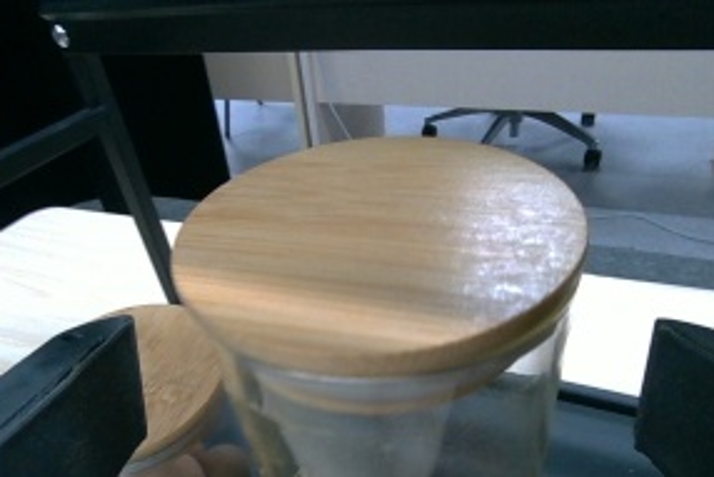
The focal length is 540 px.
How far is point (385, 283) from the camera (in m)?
0.08
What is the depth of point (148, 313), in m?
0.19
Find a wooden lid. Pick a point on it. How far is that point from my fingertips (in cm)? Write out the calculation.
Where the fingertips would meet: pixel (381, 331), depth ≈ 11.2 cm
Wooden lid: pixel (378, 260), depth ≈ 8.1 cm
Forward = object depth - fingertip depth = 8.1 - 11.2 = -3.1 cm
Right of the fingertips ≈ -0.3 cm
Down from the fingertips ≈ -1.2 cm
Distance = √(forward² + right² + down²) = √((-3.1)² + (-0.3)² + (-1.2)²) = 3.3 cm
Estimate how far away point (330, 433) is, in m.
0.08
